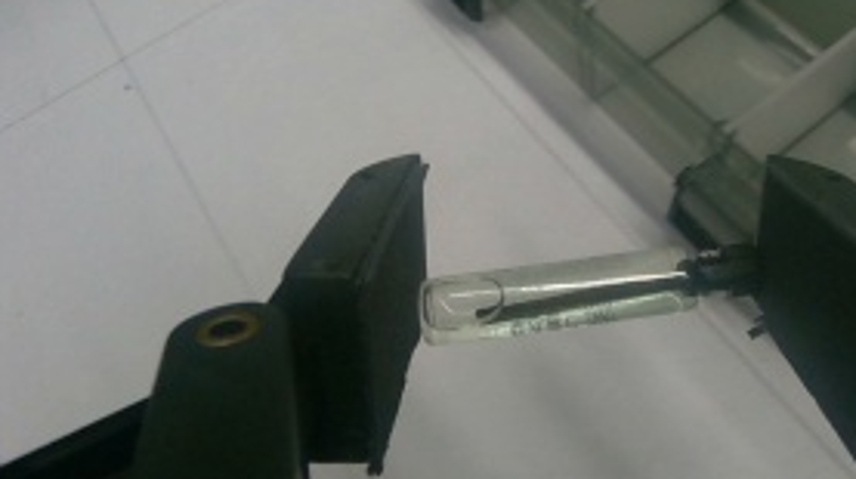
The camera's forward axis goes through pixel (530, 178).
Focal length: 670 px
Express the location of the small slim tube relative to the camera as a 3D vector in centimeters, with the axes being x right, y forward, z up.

(-0.3, 8.2, -1.5)

